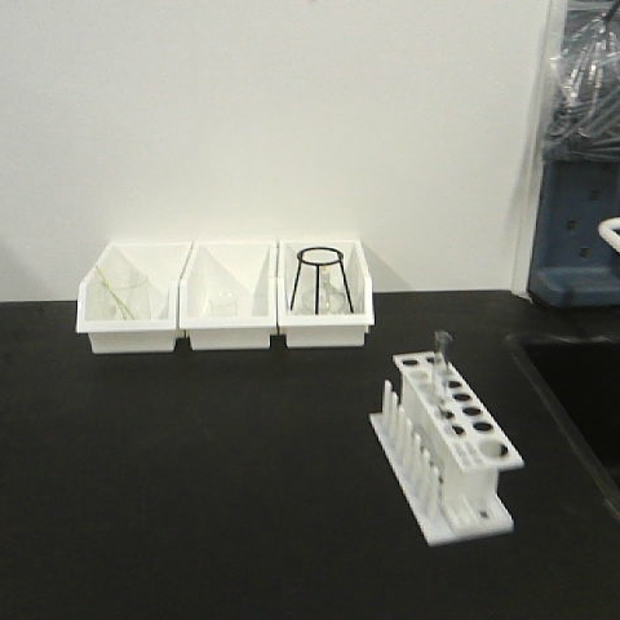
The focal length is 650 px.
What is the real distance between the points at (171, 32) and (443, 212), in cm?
55.6
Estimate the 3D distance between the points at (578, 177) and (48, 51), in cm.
92.4
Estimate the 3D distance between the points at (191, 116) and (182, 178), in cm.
10.7
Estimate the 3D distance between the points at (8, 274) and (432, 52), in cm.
85.5
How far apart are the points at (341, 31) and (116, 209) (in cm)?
49.6
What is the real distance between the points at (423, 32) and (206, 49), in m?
0.358
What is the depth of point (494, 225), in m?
1.196
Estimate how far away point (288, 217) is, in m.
1.174
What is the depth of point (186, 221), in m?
1.165
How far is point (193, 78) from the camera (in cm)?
107.4
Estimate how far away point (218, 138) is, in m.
1.110
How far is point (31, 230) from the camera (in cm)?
117.2
